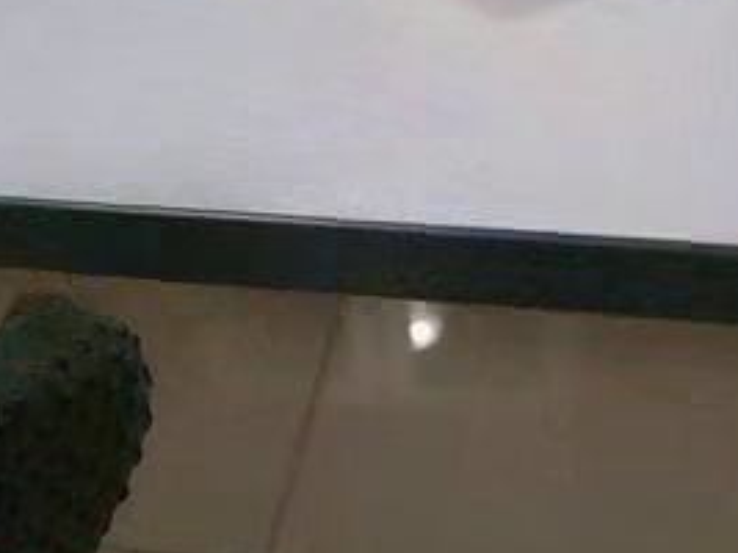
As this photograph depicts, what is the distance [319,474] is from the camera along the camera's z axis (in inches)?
40.32

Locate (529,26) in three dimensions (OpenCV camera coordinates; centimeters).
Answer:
(3.0, -4.7, 20.9)

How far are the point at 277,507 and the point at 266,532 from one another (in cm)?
2.6

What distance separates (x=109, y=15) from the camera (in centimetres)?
22.7

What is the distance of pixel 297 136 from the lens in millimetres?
195

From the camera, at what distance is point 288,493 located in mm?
1014

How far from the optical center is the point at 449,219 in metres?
0.18

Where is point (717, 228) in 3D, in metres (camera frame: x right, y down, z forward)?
(0.053, -0.007, 0.170)

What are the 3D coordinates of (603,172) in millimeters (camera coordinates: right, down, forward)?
(38, -17, 181)

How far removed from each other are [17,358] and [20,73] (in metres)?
0.15

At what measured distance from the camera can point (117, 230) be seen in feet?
0.63

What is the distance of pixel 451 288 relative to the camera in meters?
0.19

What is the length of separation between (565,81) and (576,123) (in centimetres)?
1.1

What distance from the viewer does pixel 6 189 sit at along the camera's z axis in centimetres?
19.3

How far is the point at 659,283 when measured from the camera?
175 millimetres
